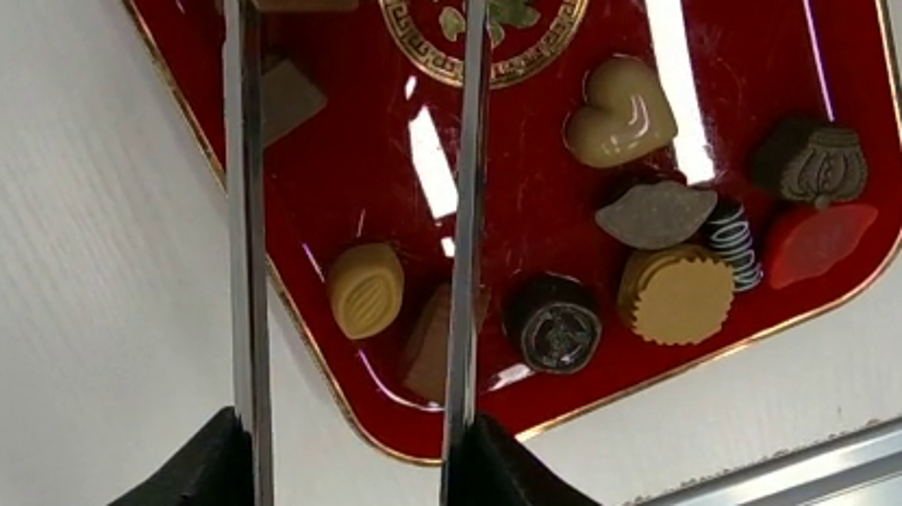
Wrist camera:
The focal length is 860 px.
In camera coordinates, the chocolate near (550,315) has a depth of 24.0cm.
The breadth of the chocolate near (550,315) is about 2.7cm.
